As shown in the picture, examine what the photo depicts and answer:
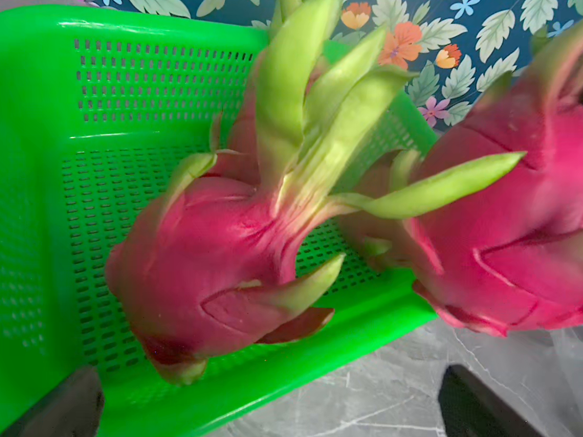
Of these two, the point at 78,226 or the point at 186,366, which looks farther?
the point at 78,226

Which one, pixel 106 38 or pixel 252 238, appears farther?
pixel 106 38

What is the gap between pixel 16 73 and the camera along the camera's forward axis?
0.734 ft

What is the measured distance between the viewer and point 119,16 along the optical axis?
0.837ft

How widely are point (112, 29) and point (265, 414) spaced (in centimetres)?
29.0

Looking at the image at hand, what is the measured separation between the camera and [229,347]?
0.161m

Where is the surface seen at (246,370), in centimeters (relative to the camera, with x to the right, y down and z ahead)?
(-2.3, 6.9, 18.0)

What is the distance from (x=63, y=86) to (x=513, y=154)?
1.007 ft

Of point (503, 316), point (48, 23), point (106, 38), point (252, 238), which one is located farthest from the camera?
point (106, 38)

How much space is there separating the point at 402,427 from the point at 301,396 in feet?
0.300

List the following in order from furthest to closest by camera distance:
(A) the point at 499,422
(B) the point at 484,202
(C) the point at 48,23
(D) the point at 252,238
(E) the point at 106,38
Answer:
(E) the point at 106,38
(C) the point at 48,23
(B) the point at 484,202
(D) the point at 252,238
(A) the point at 499,422

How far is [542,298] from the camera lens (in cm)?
18.0

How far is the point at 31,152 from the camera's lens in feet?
0.846

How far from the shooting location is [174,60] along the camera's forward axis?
0.950ft

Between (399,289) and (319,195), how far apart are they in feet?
0.447

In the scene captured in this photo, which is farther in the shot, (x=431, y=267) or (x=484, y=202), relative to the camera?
(x=431, y=267)

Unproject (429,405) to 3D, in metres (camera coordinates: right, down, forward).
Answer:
(0.118, 0.149, 0.325)

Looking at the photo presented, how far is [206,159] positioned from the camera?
16.7 cm

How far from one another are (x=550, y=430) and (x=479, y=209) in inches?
12.60

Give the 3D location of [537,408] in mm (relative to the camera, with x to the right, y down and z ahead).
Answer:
(242, 174, 377)

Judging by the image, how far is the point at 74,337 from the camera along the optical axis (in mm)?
229

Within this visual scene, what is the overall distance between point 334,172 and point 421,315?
0.130m

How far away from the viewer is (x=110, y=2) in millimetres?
409
